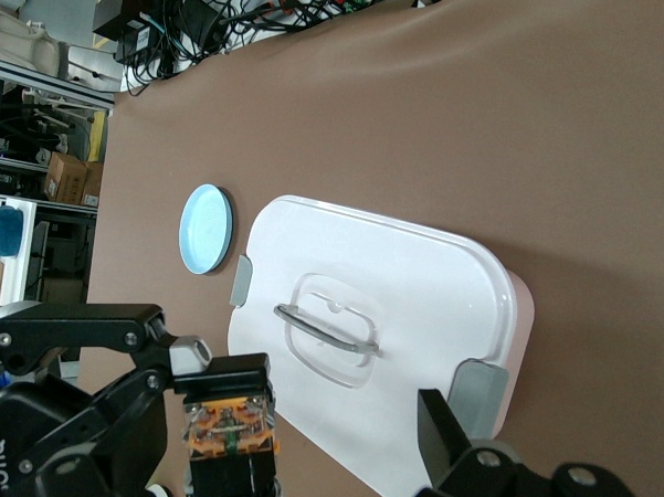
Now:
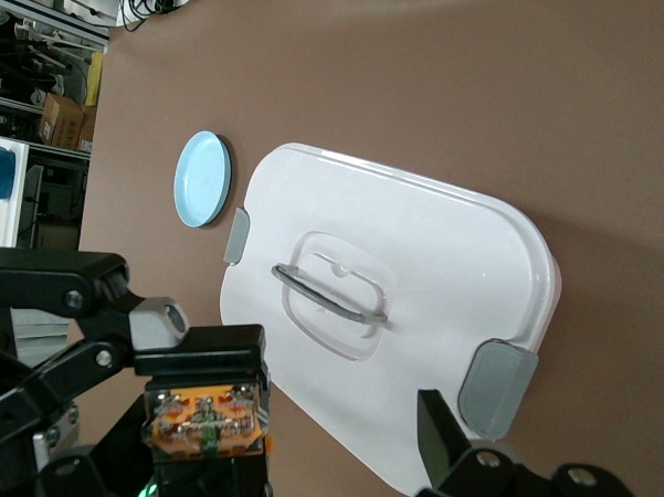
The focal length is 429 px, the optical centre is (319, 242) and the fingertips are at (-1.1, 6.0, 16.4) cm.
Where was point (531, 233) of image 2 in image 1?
[494, 265]
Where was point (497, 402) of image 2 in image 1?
[476, 416]
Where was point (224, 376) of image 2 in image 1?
[240, 391]
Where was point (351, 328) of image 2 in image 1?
[348, 358]
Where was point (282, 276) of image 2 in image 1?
[283, 315]
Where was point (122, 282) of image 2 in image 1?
[161, 325]
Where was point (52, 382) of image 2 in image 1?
[115, 401]
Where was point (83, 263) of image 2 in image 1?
[135, 312]
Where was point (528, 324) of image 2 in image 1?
[498, 343]
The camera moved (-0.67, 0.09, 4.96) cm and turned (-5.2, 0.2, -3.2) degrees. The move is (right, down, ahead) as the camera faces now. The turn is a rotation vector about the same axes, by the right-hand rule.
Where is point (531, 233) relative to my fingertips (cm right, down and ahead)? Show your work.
Match in image 1: (494, 265)
Lens distortion: small
Corrected for the turn = (494, 265) rotated by (5.2, -0.2, 3.2) degrees = (491, 236)
Shift in x = 491 - 531 = -40 px
Pixels from centre = 491 - 319 = 172 px
Depth = (focal length * move right - pixels from centre * move ahead) / shift = (429 * (-0.67) - 172 * 4.96) / (-40) = (-287.43 - 853.12) / (-40) = -1140.55 / (-40) = 28.5 cm
Right of the camera = (x - centre x) * depth / focal length = (531 - 319) * 28.5 / 429 = 14.1 cm
Down from the camera = (y - centre y) * depth / focal length = (233 - 242) * 28.5 / 429 = -0.6 cm
From the fingertips = (right, down, depth) - fingertips = (14.1, -0.6, 28.5) - (-1.1, 6.0, 16.4) = (15.2, -6.6, 12.1) cm
Is that point where the fingertips would close? no
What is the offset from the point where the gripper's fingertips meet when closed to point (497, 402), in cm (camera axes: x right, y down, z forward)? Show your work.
Match in image 1: (476, 416)
Lens distortion: small
Corrected for the turn = (476, 416) rotated by (5.2, -0.2, 3.2) degrees = (461, 380)
Shift in x = 461 - 497 = -36 px
Pixels from centre = 461 - 319 = 142 px
Depth = (focal length * move right - pixels from centre * move ahead) / shift = (429 * (-0.67) - 142 * 4.96) / (-36) = (-287.43 - 704.32) / (-36) = -991.75 / (-36) = 27.5 cm
Right of the camera ~ 11.5 cm
Down from the camera ~ 10.4 cm
From the fingertips = (right, down, depth) - fingertips = (11.5, 10.4, 27.5) - (-1.1, 6.0, 16.4) = (12.6, 4.4, 11.1) cm
Is that point where the fingertips would close? no
